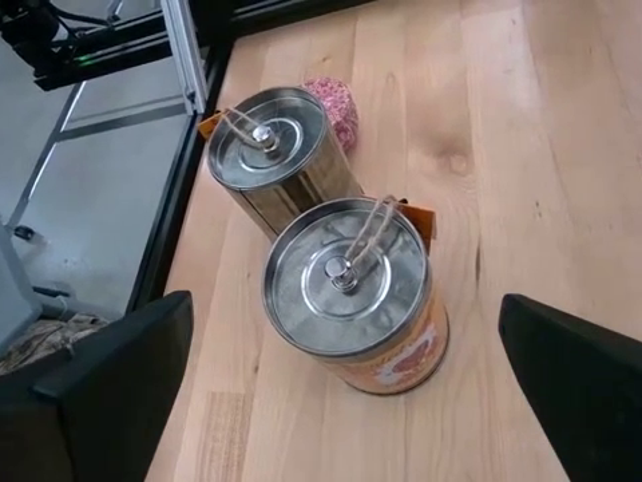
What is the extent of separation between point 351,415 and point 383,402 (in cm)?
2.0

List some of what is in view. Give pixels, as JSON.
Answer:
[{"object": "pink holder", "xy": [333, 109]}]

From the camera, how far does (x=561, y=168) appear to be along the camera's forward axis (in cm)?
27.4

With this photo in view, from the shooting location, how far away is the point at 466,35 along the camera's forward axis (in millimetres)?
356

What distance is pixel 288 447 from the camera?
24.9cm

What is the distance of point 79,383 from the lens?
0.206 ft

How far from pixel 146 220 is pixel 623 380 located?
1470 millimetres

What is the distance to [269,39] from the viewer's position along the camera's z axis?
0.450 meters

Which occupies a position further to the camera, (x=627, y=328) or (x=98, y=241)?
(x=98, y=241)

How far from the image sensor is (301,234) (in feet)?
0.682

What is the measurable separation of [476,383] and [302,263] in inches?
4.62

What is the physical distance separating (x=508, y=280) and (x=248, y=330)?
0.553 ft

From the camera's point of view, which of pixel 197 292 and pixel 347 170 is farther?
pixel 197 292

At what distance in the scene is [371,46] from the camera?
39.0 centimetres

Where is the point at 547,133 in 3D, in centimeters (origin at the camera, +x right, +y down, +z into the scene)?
(15.0, -7.1, 28.9)

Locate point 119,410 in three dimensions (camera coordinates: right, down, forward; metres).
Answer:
(-0.034, 0.029, 0.073)

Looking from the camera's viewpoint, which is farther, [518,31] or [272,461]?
[518,31]

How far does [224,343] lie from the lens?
0.296 metres
